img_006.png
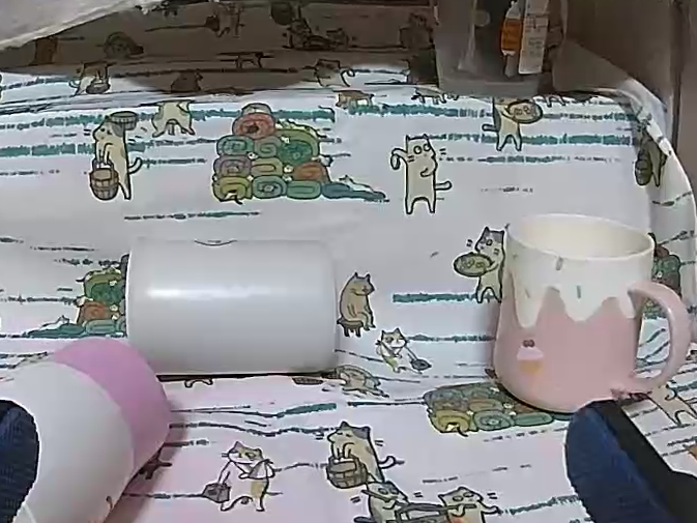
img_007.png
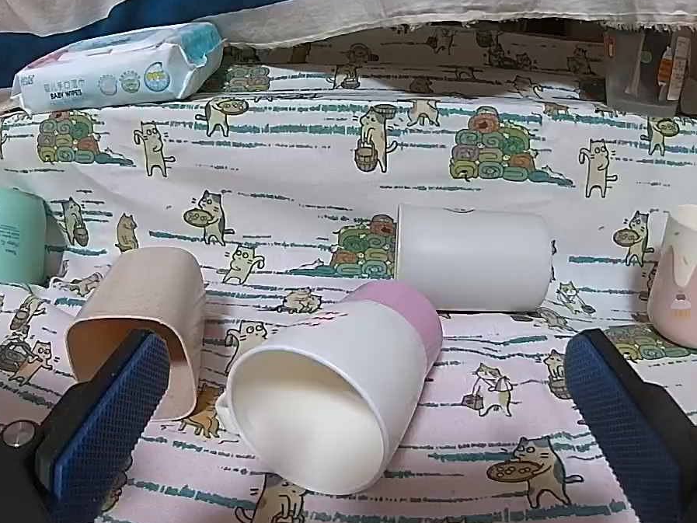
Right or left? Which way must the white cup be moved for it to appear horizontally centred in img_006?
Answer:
Right.
